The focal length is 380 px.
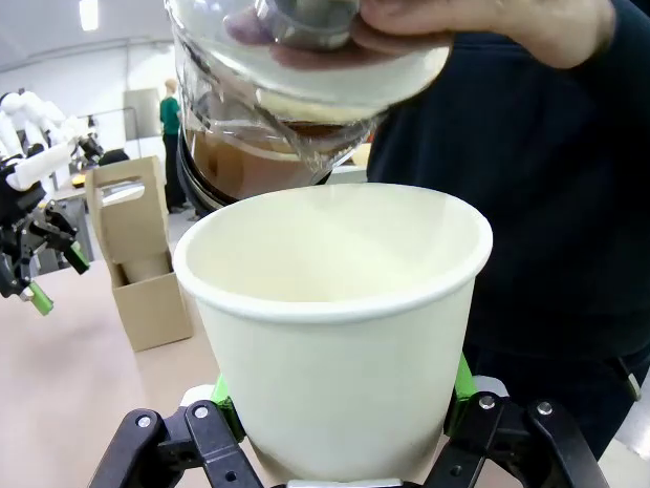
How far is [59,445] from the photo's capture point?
0.270 metres

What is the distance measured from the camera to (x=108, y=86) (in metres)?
4.972

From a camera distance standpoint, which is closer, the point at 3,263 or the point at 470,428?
the point at 470,428

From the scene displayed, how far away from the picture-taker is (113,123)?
17.045 ft

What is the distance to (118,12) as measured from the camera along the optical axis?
347.1cm

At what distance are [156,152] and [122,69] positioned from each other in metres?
1.516

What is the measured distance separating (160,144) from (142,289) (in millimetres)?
6059

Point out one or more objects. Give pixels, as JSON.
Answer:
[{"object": "cup", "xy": [339, 327]}]

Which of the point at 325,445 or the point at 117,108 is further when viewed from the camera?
the point at 117,108

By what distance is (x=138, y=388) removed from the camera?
36.3 centimetres

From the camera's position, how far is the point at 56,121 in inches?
70.36

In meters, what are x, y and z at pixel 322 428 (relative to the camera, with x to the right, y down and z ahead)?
(-0.001, 0.042, 0.080)

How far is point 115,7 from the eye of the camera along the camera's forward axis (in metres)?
3.301

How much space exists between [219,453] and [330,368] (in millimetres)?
39

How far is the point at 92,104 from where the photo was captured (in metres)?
4.909

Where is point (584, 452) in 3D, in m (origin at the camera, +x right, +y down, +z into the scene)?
(0.062, 0.050, 0.066)

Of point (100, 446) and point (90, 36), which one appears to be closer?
point (100, 446)

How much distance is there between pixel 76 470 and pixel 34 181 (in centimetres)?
28.1
